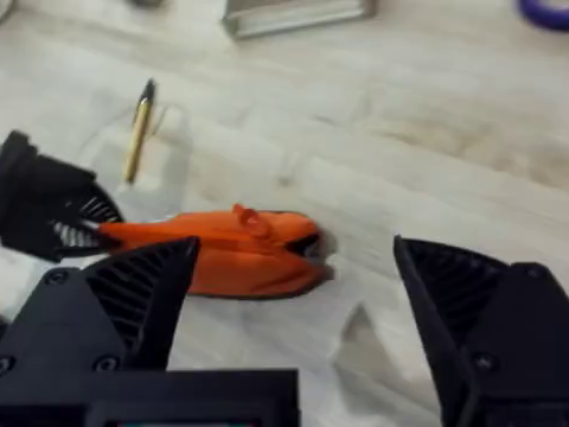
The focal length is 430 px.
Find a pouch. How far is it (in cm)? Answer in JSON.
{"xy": [223, 255], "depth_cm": 38.6}
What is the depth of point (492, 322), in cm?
12.0
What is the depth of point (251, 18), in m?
0.555
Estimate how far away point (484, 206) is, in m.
0.407
